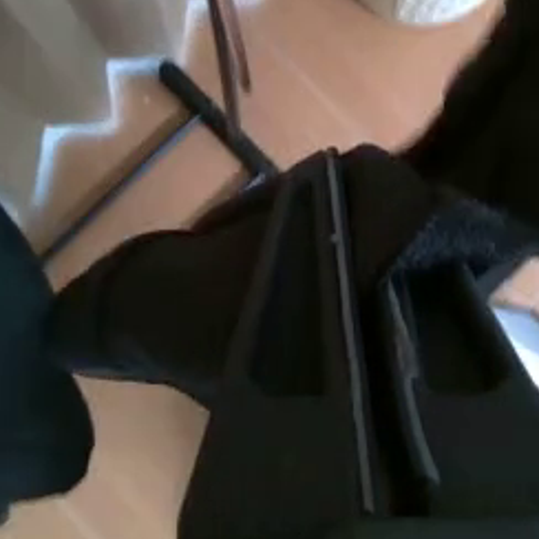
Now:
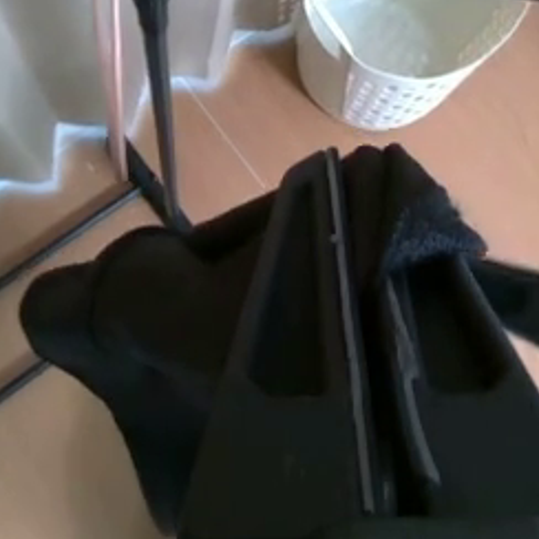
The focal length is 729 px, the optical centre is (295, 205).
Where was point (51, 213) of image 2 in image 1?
[116, 151]
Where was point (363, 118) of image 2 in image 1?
[417, 14]
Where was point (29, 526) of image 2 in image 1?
[142, 453]
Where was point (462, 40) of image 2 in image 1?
out of view
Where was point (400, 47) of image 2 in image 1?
out of view
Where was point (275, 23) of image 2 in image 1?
out of view
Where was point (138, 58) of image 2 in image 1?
out of view
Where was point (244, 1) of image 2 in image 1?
out of view
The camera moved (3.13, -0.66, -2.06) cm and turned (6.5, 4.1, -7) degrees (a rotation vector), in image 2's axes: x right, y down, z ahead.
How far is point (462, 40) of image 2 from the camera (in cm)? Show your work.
In image 1: out of view, so can't triangulate
Estimated depth: about 148.3 cm
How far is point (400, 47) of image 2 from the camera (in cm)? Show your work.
In image 1: out of view, so can't triangulate
Estimated depth: about 154.4 cm
